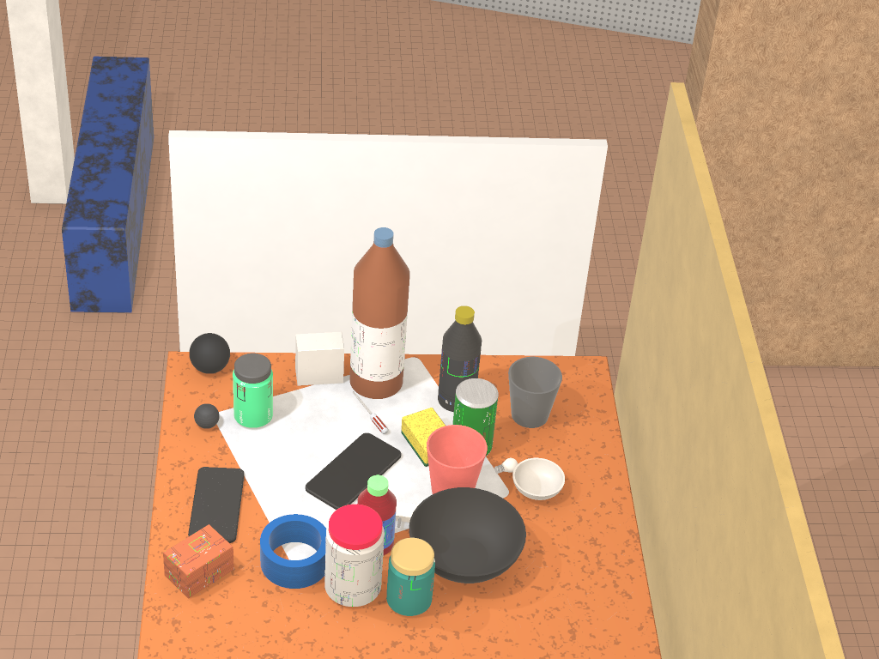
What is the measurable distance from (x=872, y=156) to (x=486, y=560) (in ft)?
4.68

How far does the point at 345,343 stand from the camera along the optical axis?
3.24 meters

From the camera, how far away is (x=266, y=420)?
2.70 meters

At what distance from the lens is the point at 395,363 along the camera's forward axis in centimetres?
273.3

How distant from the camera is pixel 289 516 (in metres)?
2.51

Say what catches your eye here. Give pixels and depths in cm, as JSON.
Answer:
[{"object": "screwdriver", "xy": [374, 418], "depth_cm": 272.2}, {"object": "phone", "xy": [217, 501], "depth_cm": 257.4}]

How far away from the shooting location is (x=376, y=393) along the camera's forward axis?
2.76 metres

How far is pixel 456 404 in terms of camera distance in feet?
8.62

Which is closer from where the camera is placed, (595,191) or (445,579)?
(445,579)

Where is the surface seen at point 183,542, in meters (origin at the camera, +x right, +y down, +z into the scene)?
(-0.370, 0.308, 2.452)

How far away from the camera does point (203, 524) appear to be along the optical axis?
2538 mm

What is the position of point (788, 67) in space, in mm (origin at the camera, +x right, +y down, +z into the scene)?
(679, -511, 3310)

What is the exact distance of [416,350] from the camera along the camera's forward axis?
10.705 feet

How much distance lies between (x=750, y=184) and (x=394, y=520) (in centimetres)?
135.7

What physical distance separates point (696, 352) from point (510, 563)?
412 millimetres

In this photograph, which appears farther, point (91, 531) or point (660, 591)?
point (91, 531)

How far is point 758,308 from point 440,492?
1.40 meters

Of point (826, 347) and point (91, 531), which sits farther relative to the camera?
point (826, 347)
